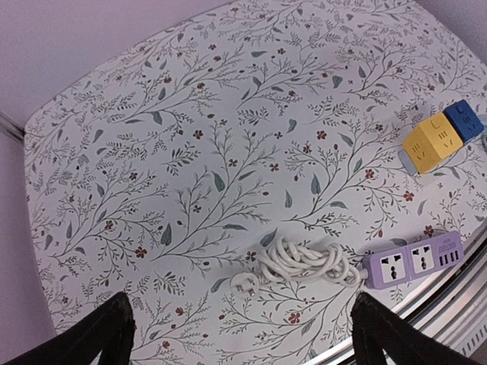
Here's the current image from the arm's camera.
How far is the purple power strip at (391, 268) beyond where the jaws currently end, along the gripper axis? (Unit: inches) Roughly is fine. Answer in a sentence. Counting only the direction the gripper points, the purple power strip at (391, 268) is ahead of the jaw tips by 6 in.
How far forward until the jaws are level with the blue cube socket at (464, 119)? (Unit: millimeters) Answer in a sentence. The remaining forward travel before the fingers are even with the blue cube socket at (464, 119) is 229 mm.
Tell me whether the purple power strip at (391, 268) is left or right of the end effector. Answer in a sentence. To center on the purple power strip at (391, 268), the arm must translate right.
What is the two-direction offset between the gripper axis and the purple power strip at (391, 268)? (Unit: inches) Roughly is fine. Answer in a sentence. The sideways and vertical offset from the gripper's axis to the purple power strip at (391, 268) is 8 in right and 5 in down.
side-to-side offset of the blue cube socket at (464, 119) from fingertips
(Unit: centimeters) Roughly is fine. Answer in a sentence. The lateral shift required before the jaws line up with the blue cube socket at (464, 119) is 33 cm right.
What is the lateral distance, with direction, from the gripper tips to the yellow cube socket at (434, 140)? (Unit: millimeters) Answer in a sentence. With respect to the gripper tips, the lateral displacement of the yellow cube socket at (434, 140) is 254 mm right.
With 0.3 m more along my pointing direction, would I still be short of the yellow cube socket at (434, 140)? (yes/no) No.
